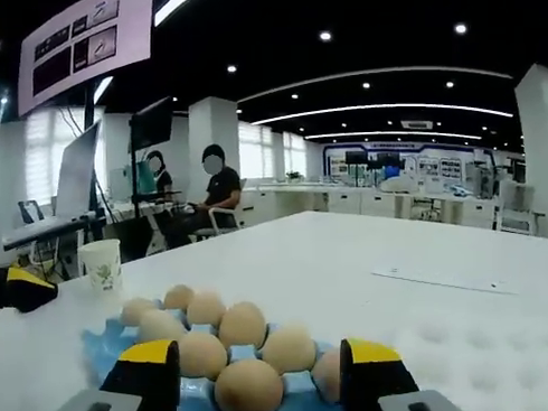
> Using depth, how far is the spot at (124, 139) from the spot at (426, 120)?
~714.3 centimeters
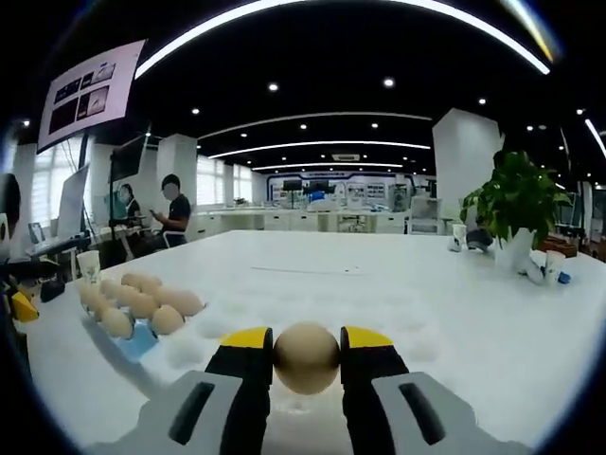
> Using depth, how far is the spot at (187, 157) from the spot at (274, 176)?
~278.9 centimeters
